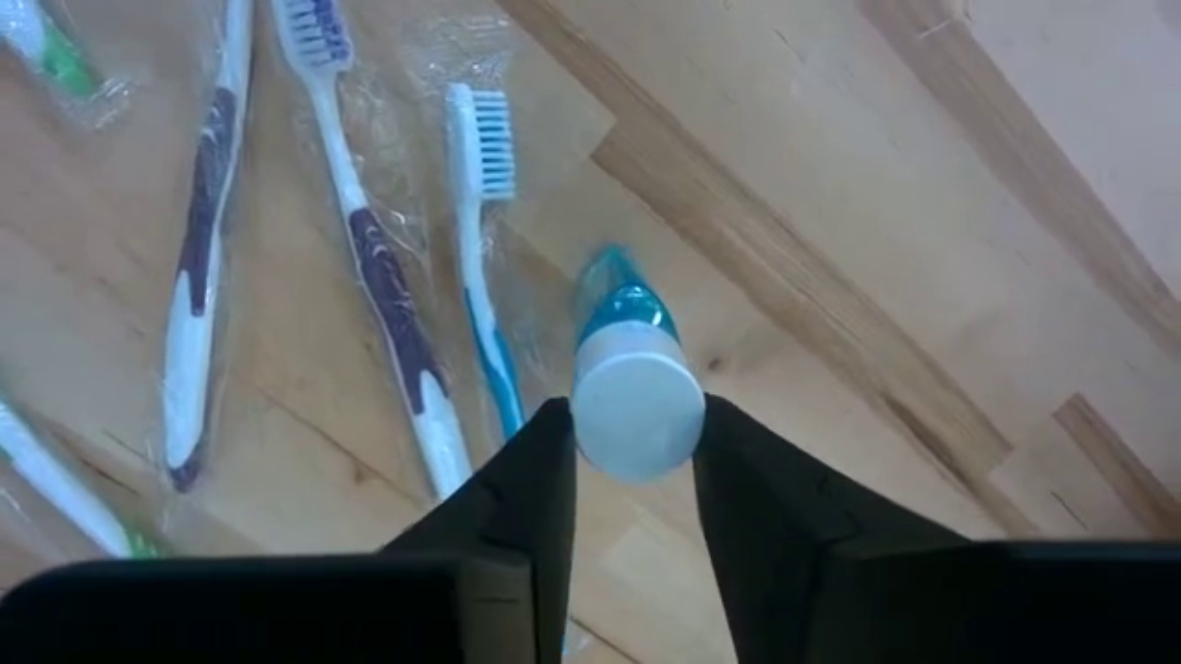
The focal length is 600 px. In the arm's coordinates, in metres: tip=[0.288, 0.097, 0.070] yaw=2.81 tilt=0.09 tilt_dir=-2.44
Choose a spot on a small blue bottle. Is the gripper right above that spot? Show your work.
Small blue bottle: at (628, 377)
Where the gripper would land: (646, 429)
Gap right in the image: about -0.004 m
Gap up in the image: about 0.014 m
Image right, in the arm's axes = (cos(yaw), sin(yaw)) = (cos(2.81), sin(2.81)) = (-0.946, 0.326)
Image up, in the arm's axes = (-sin(yaw), cos(yaw)) = (-0.326, -0.946)
Move = gap right * image right + gap up * image up = -0.004 * (-0.946, 0.326) + 0.014 * (-0.326, -0.946) = (-0.001, -0.015) m
Target = tip + move = (0.288, 0.097) + (-0.001, -0.015) = (0.287, 0.082) m
Distance to move = sqrt((-0.001)^2 + (-0.015)^2) = 0.015 m
Lined up (within 0.02 m)? 0.015 < 0.02, so yes
